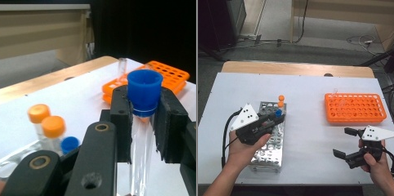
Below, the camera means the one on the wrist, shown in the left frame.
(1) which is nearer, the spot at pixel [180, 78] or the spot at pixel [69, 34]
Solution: The spot at pixel [180, 78]
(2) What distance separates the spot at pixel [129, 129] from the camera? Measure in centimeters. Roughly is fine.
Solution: Around 8 centimetres
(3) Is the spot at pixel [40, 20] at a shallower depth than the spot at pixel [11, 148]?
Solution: No
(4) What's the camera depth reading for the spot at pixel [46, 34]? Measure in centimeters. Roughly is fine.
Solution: Around 165 centimetres
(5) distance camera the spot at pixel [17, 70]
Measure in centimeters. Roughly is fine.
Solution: Around 166 centimetres
